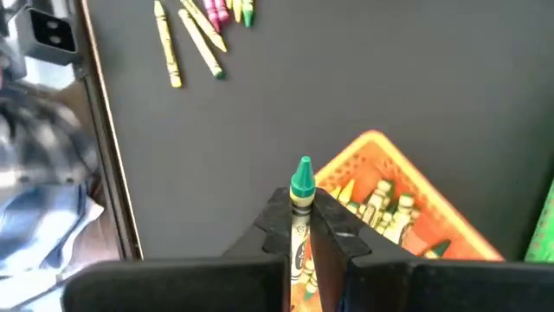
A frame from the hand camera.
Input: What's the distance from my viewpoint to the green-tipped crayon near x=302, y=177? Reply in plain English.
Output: The green-tipped crayon near x=302, y=177 lies at roughly 8.8 centimetres from the camera.
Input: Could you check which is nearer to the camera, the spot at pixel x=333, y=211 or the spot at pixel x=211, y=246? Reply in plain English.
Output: Comparing how far the spot at pixel x=333, y=211 and the spot at pixel x=211, y=246 are from the camera, the nearer is the spot at pixel x=333, y=211.
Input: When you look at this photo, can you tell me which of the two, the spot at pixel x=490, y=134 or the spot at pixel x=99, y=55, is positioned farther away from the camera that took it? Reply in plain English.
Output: Of the spot at pixel x=490, y=134 and the spot at pixel x=99, y=55, the one farther from the camera is the spot at pixel x=99, y=55.
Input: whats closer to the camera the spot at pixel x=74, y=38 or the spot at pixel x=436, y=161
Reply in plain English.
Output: The nearer to the camera, of the spot at pixel x=74, y=38 and the spot at pixel x=436, y=161, is the spot at pixel x=436, y=161.
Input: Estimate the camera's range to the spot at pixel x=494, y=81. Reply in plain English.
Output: The camera depth at the spot at pixel x=494, y=81 is 18.1 centimetres.
